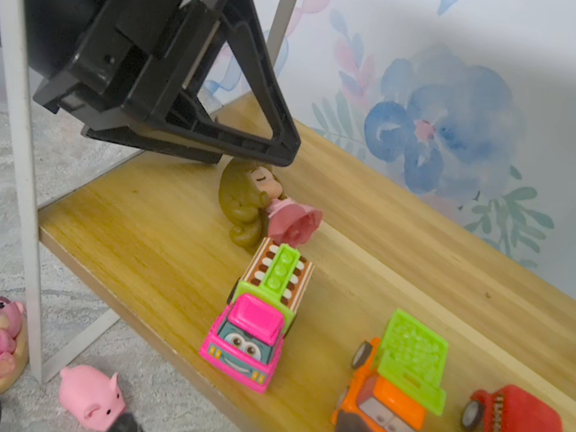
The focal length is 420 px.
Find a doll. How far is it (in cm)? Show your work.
Location: (263, 214)
Edges: (220, 179), (299, 245)
Span in pixels = sqrt((299 - 220)^2 + (245 - 179)^2) = 103 px
Real span ≈ 5.1 cm
Depth = focal length * real span / span in pixels = 420 * 5.1 / 103 = 20.8 cm
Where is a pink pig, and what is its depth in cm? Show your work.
Location: (89, 395)
Edges: (59, 396), (123, 400)
Span in pixels = sqrt((123 - 59)^2 + (400 - 396)^2) = 64 px
Real span ≈ 4.2 cm
Depth = focal length * real span / span in pixels = 420 * 4.2 / 64 = 27.6 cm
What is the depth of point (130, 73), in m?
0.154
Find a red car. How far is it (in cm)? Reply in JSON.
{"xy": [504, 416], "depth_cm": 16.5}
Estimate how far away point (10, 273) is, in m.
0.353
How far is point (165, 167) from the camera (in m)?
0.248
